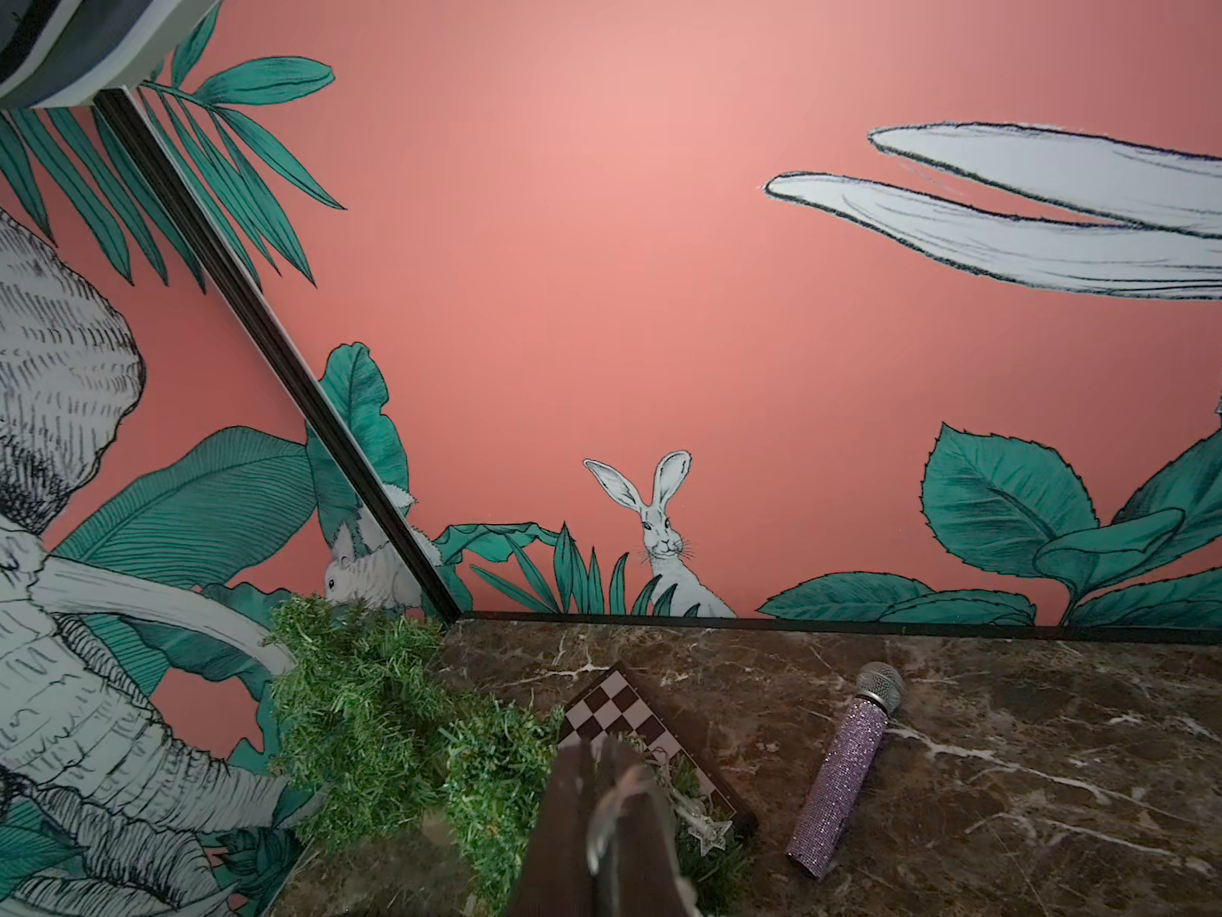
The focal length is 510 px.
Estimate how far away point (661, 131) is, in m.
0.524
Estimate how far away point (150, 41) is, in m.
0.663
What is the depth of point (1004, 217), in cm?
45.8
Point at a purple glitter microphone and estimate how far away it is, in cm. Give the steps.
Pixel: (848, 769)
Edges: (803, 868), (889, 665)
Span in the image = √((889 - 803)² + (868 - 665)²) = 220 px
Real span ≈ 23.1 cm
Depth = focal length · real span / span in the image = 510 · 23.1 / 220 = 53.5 cm
